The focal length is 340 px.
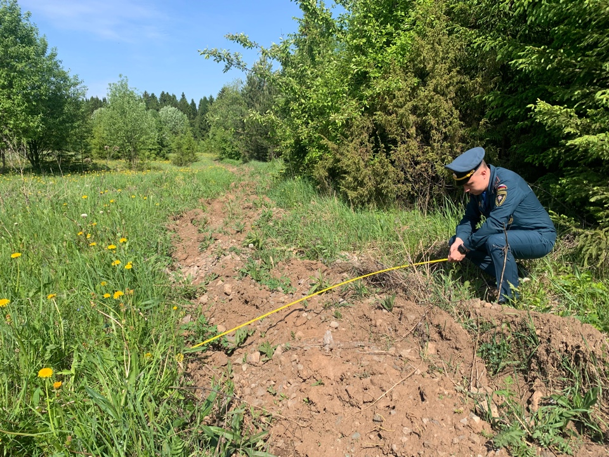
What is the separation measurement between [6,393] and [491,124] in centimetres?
570

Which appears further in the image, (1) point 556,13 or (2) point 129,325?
(1) point 556,13

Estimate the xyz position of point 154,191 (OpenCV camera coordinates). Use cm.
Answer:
(-344, -85, 788)

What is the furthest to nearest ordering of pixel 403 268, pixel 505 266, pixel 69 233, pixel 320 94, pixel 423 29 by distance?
pixel 320 94, pixel 423 29, pixel 69 233, pixel 403 268, pixel 505 266

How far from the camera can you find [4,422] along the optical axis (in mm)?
1665

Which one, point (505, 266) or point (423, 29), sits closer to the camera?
point (505, 266)

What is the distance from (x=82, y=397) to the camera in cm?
194

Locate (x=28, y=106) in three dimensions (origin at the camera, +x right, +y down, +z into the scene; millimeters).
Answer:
(-13666, -6041, 17016)

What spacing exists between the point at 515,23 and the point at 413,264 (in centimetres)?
341

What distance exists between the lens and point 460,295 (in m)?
3.25

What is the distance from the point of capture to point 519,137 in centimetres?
449

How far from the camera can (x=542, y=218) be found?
10.3 ft

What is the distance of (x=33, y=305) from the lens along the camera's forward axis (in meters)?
2.54

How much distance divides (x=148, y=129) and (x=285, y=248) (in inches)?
1162

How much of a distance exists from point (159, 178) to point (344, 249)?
7.77 meters

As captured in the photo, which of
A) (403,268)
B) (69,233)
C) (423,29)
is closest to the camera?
(403,268)

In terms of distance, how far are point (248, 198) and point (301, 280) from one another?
423 centimetres

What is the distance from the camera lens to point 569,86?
3.74m

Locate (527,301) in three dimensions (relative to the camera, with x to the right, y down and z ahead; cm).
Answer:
(196, 64, 303)

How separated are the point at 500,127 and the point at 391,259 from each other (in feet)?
7.97

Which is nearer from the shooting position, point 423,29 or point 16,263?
point 16,263

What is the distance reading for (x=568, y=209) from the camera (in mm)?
3930

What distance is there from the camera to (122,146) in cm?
2530
